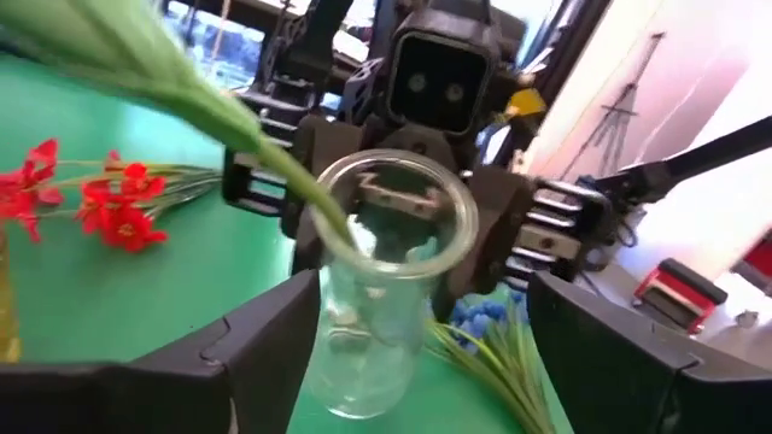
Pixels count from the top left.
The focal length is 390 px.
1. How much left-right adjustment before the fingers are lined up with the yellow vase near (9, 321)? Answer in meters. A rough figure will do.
Around 0.20 meters to the left.
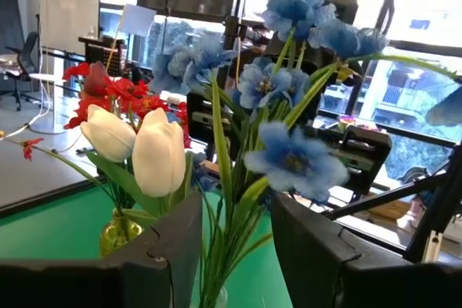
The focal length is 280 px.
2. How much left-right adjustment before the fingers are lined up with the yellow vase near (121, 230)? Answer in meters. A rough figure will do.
Around 0.15 meters to the left.
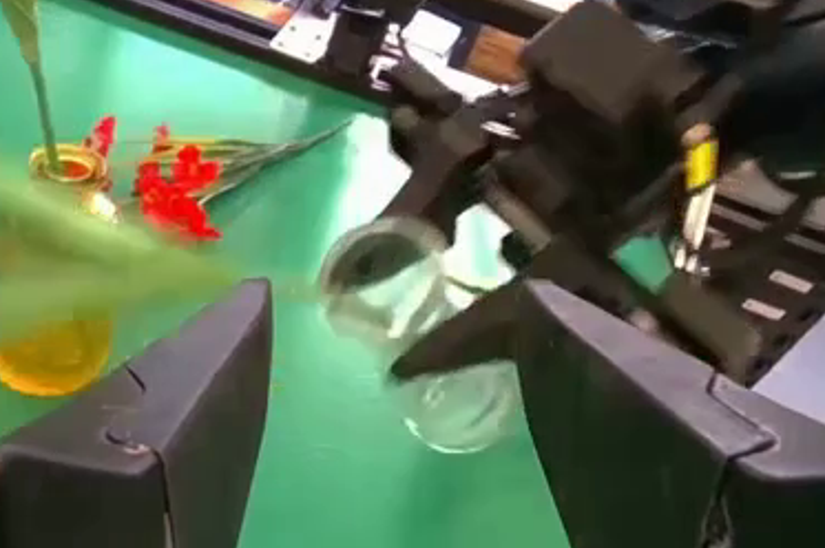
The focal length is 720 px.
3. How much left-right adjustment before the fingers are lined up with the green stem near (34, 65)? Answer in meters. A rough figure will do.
Around 0.14 meters to the left.
